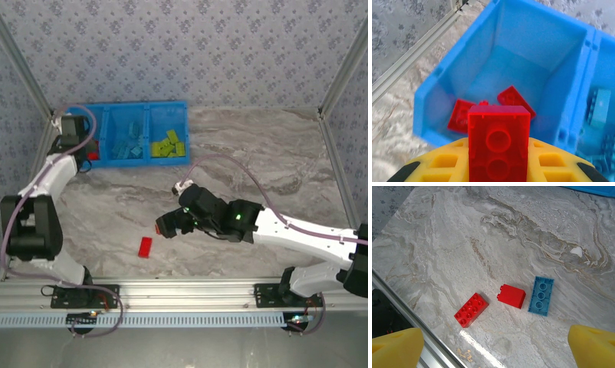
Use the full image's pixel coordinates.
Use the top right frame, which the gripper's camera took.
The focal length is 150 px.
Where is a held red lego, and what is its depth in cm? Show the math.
Pixel: (498, 144)
Edge pixels: (469, 143), (528, 143)
Size in pixels = 528 - 469 = 59 px
Actual size ≈ 2.3 cm
Depth = focal length · actual size / size in pixels = 150 · 2.3 / 59 = 5.8 cm
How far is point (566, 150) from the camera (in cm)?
13.8
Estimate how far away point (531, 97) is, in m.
0.278
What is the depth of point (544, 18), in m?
0.223
